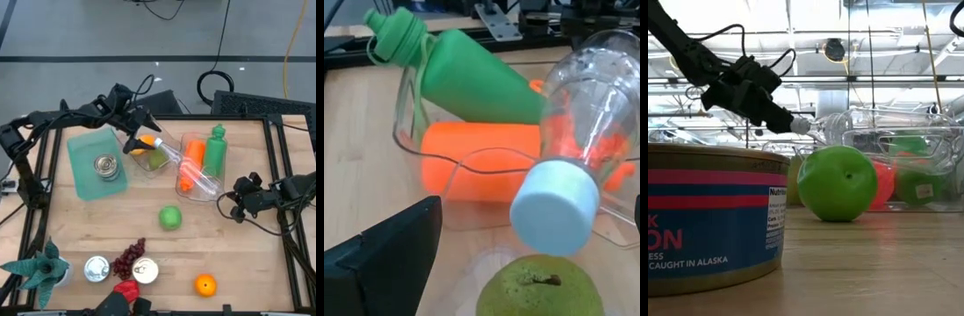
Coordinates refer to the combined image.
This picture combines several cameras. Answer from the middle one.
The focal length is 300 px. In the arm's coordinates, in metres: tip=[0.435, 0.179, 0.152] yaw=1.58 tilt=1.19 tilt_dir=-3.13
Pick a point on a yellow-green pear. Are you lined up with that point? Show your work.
Yellow-green pear: pixel (536, 286)
Going straight down, the gripper lands at: (539, 205)
Gap right in the image ≈ 0.002 m
Gap up in the image ≈ -0.001 m
Image right, in the arm's axes = (cos(yaw), sin(yaw)) = (cos(1.58), sin(1.58)) = (-0.009, 1.000)
Image up, in the arm's axes = (-sin(yaw), cos(yaw)) = (-1.000, -0.009)
Move = gap right × image right + gap up × image up = 0.002 × (-0.009, 1.000) + (-0.001) × (-1.000, -0.009) = (0.001, 0.002) m
Goal = tip + move = (0.435, 0.179) + (0.001, 0.002) = (0.436, 0.181) m
Length of the move = √(0.001² + 0.002²) = 0.002 m
Lined up (within 0.02 m)? 0.002 < 0.02, so yes
